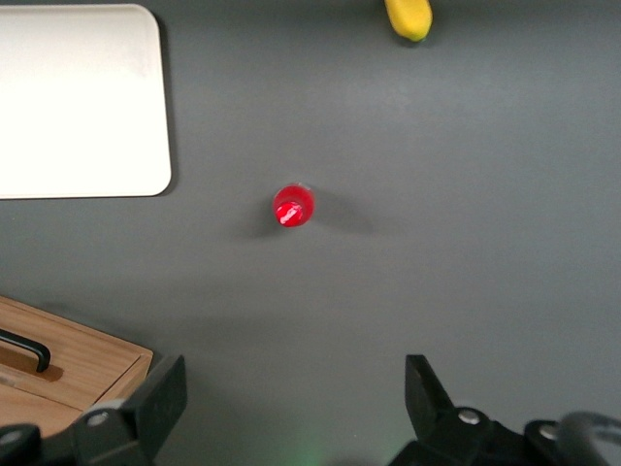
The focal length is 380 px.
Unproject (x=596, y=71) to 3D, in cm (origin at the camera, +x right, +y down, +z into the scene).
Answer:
(41.9, -24.2, 55.2)

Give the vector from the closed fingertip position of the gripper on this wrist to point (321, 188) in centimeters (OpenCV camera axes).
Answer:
(2.0, -12.2, 42.0)

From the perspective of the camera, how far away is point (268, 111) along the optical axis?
55.3cm

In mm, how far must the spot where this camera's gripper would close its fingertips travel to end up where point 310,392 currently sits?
530

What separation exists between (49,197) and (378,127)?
0.512 meters

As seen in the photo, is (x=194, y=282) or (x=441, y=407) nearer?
(x=441, y=407)

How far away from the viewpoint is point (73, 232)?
57.9 centimetres

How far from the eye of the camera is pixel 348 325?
24.29 inches

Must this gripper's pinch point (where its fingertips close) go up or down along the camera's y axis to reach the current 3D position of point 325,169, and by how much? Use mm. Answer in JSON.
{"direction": "up", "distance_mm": 151}

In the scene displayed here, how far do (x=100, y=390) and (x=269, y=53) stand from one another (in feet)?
1.751

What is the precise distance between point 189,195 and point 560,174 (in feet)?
1.892

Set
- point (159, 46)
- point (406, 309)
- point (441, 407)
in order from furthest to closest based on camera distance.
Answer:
point (406, 309), point (159, 46), point (441, 407)

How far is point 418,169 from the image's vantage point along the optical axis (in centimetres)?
57.3

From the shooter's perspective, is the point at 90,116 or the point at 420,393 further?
the point at 90,116

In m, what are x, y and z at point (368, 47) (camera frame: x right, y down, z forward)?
(0.077, -0.271, 0.539)

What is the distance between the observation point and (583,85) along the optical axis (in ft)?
1.823

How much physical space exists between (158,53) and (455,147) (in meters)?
0.459

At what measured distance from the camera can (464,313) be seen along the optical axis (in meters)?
0.618

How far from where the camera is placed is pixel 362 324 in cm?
61.7

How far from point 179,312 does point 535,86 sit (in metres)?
0.652

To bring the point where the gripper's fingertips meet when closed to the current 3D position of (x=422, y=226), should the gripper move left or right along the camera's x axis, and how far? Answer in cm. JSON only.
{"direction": "right", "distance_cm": 17.9}

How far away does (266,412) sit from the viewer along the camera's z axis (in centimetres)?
64.2

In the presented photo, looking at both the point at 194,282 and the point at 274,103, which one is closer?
the point at 274,103

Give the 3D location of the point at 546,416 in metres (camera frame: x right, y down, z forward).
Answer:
(0.412, 0.324, 0.657)

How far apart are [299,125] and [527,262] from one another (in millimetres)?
426

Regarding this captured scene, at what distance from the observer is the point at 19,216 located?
1.879 feet

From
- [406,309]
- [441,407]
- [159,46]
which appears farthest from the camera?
[406,309]
